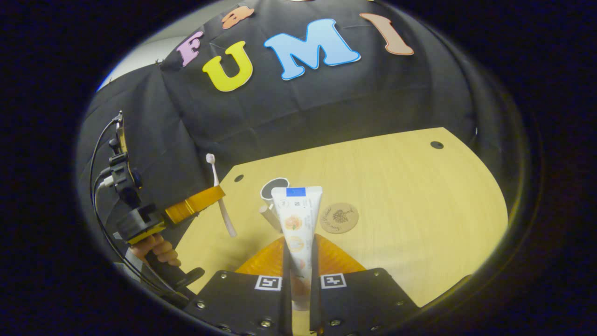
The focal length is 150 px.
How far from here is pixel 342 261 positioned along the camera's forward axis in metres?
0.09

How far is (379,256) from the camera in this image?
8.17 inches

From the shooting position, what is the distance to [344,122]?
0.57 meters

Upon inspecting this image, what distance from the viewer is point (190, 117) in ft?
2.42

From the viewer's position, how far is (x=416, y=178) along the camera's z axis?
1.030 ft

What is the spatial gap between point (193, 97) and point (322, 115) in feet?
2.63

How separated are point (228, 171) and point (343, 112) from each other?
84.8cm

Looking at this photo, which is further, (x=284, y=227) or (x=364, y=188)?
(x=364, y=188)

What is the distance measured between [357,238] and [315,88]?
594mm

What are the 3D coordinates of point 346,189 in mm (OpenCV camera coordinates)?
(132, 53, 392)

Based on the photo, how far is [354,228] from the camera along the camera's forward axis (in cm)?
28.4

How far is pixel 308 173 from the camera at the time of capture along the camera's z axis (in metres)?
0.52

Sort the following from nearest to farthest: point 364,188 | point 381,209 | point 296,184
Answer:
1. point 381,209
2. point 364,188
3. point 296,184

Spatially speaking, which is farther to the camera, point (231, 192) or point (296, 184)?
point (231, 192)

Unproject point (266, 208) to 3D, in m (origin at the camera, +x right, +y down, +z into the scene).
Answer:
(-0.063, 0.081, 0.283)

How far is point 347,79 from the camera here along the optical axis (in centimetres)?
44.0

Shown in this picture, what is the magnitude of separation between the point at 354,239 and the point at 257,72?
30.80 inches

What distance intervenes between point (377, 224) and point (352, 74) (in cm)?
56.2

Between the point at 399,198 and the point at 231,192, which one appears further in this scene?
the point at 231,192

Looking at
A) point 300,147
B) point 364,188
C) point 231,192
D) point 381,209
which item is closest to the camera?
point 381,209

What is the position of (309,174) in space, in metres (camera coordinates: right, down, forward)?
(0.037, 0.008, 0.510)

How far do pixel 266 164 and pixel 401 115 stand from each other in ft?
2.13

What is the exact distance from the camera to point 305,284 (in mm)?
113
